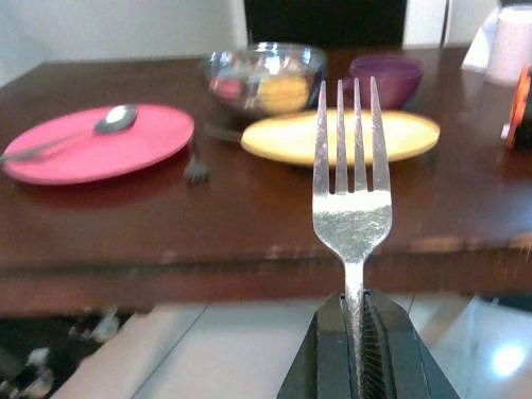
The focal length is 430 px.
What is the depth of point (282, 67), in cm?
60.1
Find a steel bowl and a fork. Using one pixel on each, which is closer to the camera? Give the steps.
Steel bowl: at (246, 89), depth: about 51.3 cm
Fork: at (353, 220), depth: about 12.3 cm
Depths: 12.3 < 51.3
Answer: fork
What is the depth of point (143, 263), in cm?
35.7
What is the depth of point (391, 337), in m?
0.084
